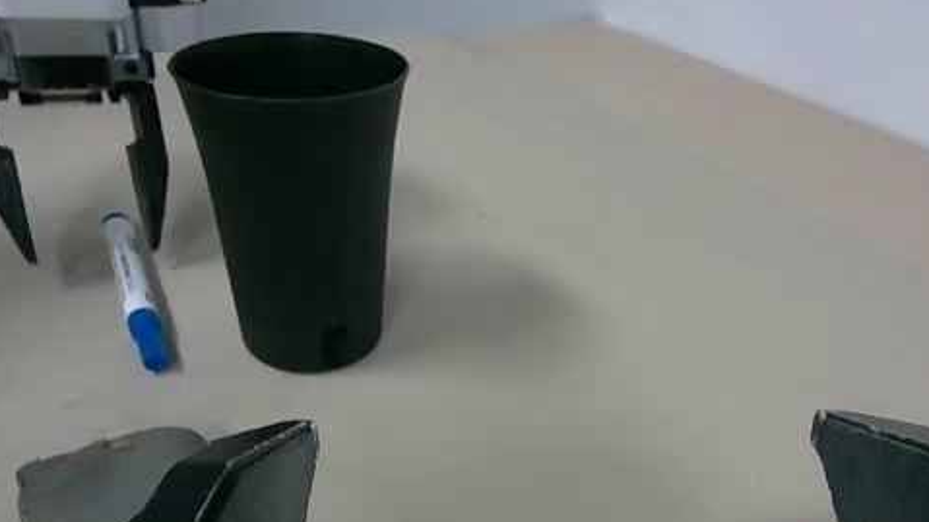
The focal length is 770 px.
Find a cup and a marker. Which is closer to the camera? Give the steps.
Cup: pixel (293, 189), depth ≈ 24.5 cm
Marker: pixel (132, 295), depth ≈ 31.2 cm
Compare the depths: 24.5 < 31.2
Answer: cup
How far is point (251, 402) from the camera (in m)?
0.283
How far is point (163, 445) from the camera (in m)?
0.222
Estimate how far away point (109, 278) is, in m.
0.343
